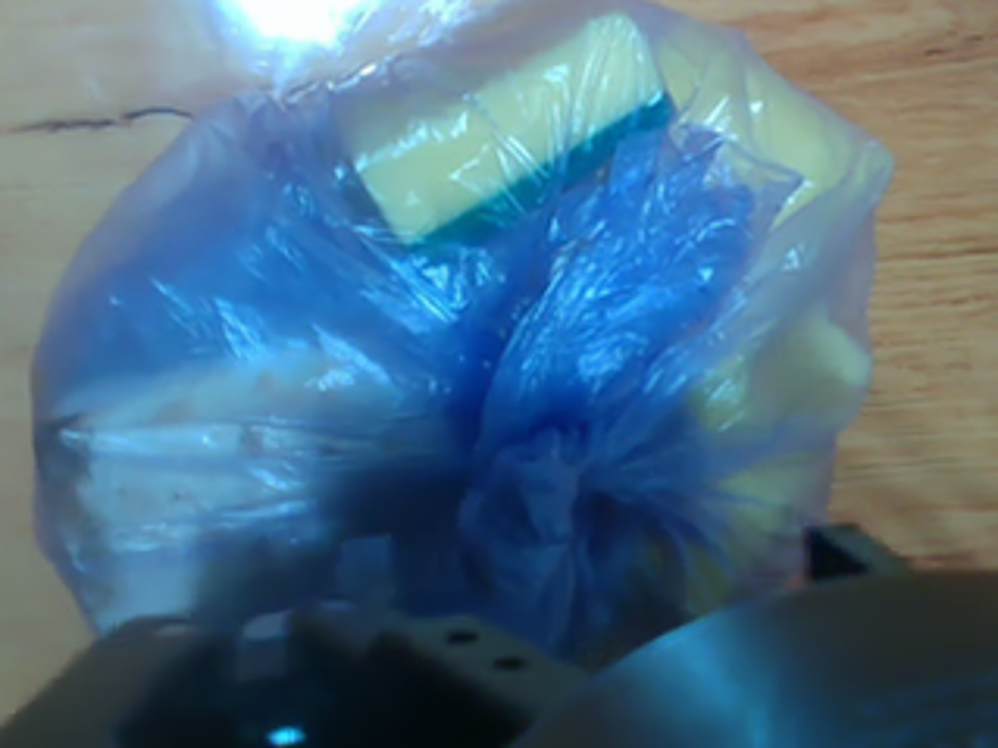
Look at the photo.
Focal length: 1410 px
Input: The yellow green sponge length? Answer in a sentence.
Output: I'd guess 72 mm.
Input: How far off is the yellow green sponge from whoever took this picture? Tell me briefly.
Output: Somewhere near 317 mm.
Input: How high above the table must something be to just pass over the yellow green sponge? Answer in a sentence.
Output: It reaches 108 mm.
